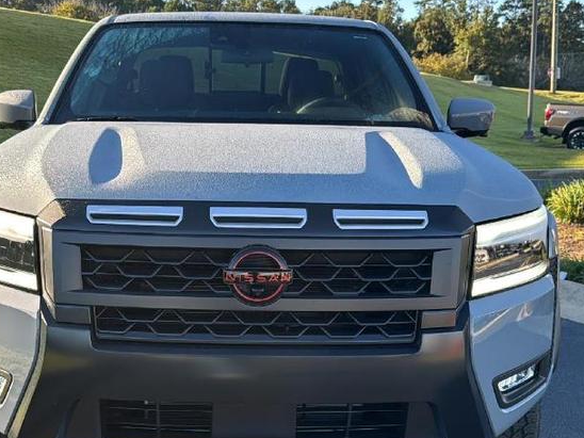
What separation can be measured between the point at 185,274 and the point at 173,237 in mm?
120

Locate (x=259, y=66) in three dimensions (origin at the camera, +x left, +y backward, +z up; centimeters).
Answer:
(17, -408, 77)

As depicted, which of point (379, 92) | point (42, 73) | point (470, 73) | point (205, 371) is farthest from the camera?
point (470, 73)

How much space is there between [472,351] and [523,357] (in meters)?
0.27

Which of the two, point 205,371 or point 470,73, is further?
point 470,73

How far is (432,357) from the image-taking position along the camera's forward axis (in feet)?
7.64

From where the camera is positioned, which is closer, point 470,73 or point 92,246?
point 92,246

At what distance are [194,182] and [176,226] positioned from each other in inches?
7.4

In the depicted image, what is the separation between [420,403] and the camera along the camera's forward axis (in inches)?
94.0

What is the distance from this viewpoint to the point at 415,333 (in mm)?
2367

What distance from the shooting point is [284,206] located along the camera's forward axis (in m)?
2.33

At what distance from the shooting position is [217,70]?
397cm

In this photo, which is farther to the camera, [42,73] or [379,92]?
[42,73]

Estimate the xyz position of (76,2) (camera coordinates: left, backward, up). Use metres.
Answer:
(15.93, -59.07, 15.93)

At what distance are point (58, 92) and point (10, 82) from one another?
17.7m

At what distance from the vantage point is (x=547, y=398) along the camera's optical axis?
4.32 metres

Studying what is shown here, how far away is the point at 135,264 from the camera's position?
7.51 feet

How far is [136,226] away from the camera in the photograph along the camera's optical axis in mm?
2270

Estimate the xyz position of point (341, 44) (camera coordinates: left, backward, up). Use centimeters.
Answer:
(-25, -421, 90)

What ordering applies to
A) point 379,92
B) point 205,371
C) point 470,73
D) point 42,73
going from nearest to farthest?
point 205,371
point 379,92
point 42,73
point 470,73

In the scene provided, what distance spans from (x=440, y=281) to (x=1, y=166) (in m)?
1.51

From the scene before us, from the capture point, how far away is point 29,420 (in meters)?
2.30

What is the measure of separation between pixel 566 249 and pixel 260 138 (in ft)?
17.6
